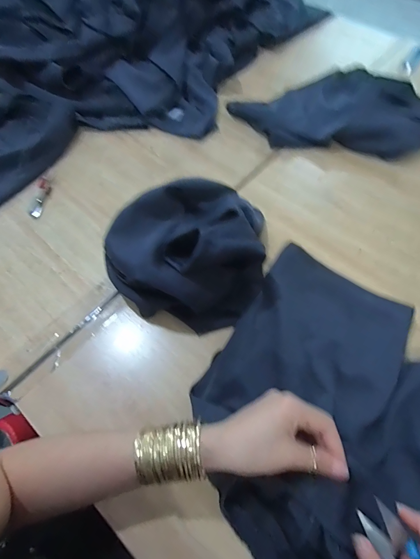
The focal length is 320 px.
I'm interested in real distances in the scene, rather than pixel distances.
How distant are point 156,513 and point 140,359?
0.175 meters

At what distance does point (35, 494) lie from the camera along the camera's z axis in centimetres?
29.0

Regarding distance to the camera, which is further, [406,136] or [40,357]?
[406,136]

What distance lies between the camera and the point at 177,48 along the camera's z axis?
691mm

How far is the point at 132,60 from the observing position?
0.720 meters

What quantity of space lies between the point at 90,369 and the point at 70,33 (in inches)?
28.98

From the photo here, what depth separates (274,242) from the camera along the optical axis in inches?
20.49

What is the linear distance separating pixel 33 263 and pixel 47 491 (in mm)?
344

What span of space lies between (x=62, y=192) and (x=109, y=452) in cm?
46.9

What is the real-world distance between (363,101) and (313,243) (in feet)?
1.105

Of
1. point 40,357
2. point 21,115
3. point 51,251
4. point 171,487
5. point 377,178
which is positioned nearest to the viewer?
point 171,487

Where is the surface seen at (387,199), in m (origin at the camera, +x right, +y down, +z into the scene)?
(0.320, -0.144, 0.567)

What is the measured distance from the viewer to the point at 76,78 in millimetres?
684

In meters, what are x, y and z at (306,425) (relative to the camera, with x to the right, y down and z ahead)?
(0.090, 0.136, 0.297)

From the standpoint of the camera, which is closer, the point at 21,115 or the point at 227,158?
the point at 227,158

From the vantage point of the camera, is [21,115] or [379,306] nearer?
[379,306]

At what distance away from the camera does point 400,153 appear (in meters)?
0.594

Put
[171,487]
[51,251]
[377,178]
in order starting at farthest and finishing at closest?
[377,178], [51,251], [171,487]

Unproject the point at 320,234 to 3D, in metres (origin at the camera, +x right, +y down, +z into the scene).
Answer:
(0.187, -0.076, 0.534)

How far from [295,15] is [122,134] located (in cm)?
59.2

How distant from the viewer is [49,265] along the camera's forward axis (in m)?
0.516

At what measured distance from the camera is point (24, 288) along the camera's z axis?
0.500m

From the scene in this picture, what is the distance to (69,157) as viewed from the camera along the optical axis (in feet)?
2.091
